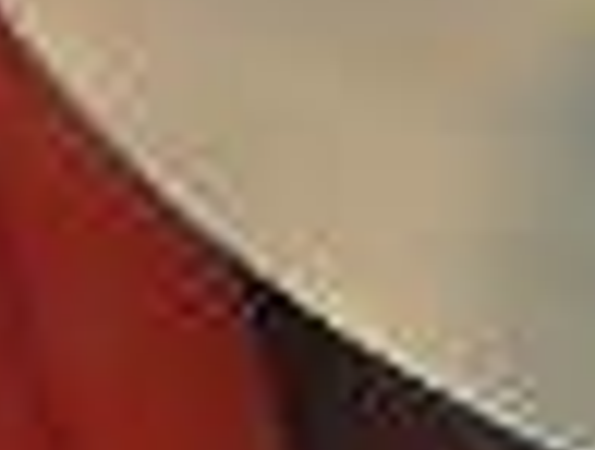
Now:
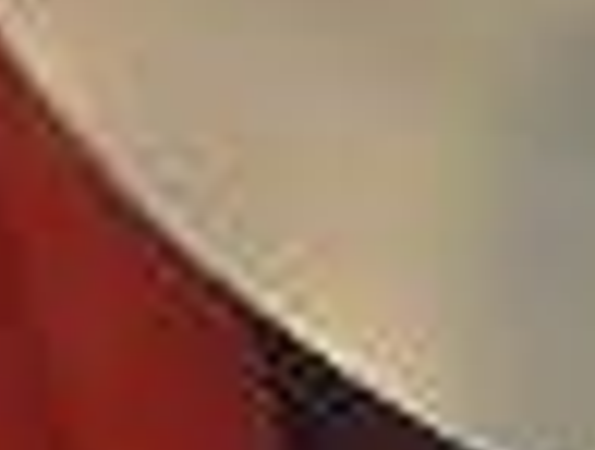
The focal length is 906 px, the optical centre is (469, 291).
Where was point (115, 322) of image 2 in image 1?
[116, 314]
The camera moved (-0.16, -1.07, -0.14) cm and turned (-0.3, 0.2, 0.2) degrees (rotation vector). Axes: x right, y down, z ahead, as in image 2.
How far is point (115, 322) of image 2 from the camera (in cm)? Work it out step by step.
In image 1: (116, 314)
Lens distortion: too large to triangulate
Depth by eye: about 84.0 cm
